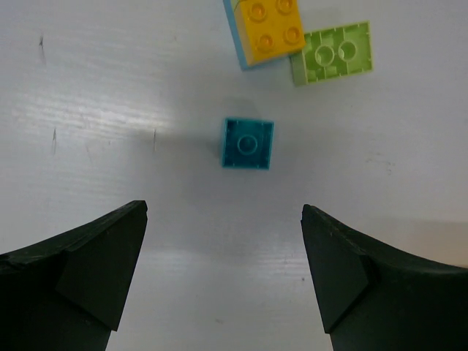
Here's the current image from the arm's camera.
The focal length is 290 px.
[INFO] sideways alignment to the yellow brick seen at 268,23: right by 0.024 meters
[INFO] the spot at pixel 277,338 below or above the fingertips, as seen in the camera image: below
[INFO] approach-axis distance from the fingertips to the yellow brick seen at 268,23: 0.083 meters
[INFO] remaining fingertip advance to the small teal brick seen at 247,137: 0.055 meters
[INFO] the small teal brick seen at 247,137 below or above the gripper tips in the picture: above
